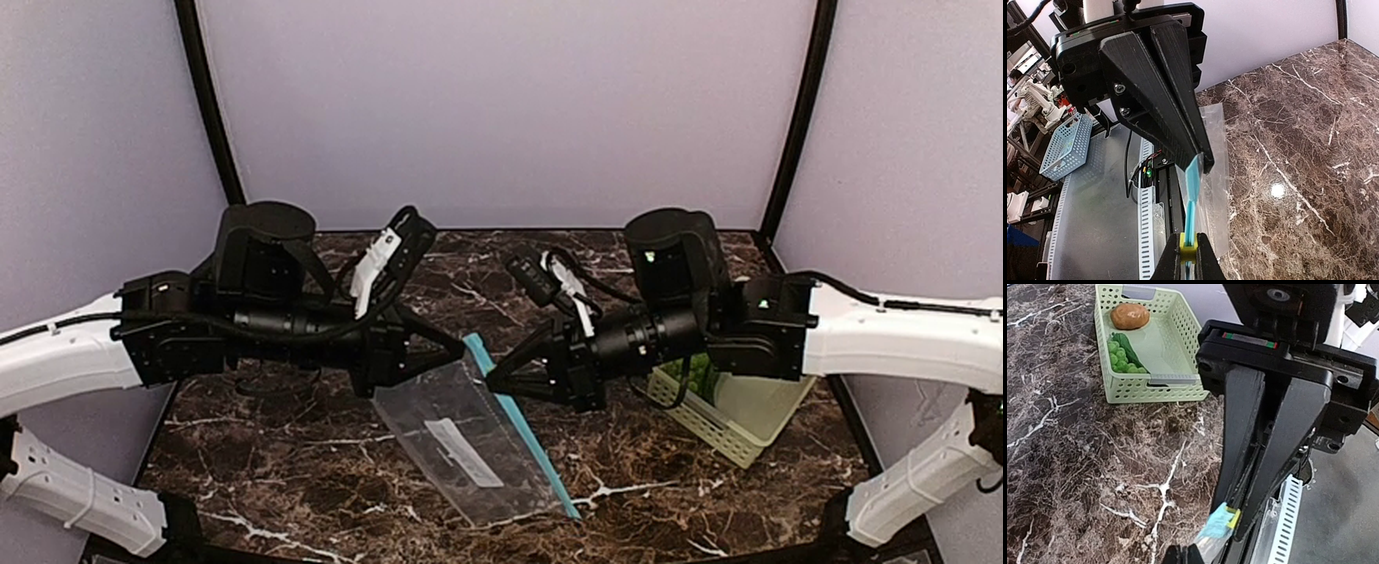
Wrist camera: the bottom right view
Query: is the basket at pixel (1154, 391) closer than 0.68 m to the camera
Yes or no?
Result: yes
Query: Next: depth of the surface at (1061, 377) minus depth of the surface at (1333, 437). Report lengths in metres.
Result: 0.313 m
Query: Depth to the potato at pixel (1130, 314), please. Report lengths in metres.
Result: 0.566 m
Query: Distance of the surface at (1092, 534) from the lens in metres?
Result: 0.338 m
